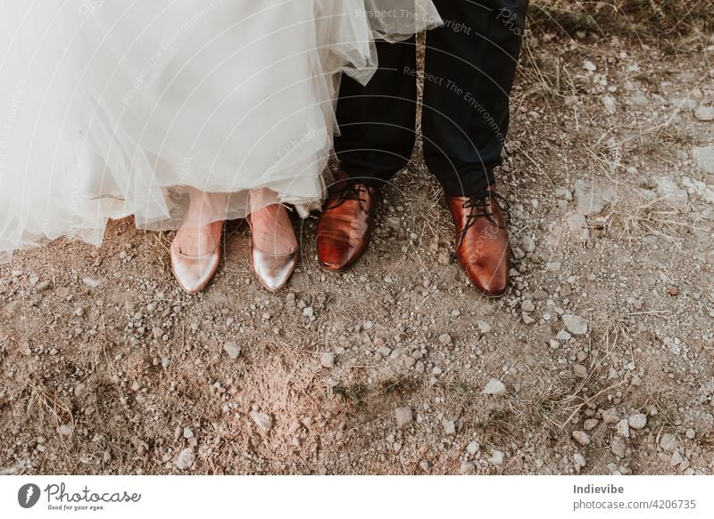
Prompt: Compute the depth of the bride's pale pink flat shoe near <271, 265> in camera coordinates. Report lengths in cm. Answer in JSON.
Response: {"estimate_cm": 164.2}

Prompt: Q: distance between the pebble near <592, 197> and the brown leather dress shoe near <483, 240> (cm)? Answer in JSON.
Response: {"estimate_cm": 26.8}

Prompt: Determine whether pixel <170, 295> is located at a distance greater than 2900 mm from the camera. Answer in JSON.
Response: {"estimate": false}

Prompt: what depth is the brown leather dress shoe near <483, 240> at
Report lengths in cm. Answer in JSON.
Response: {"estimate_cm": 165.4}

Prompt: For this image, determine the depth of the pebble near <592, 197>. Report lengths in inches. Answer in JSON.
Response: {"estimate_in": 70.0}

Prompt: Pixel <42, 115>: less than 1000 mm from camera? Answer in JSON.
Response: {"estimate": false}

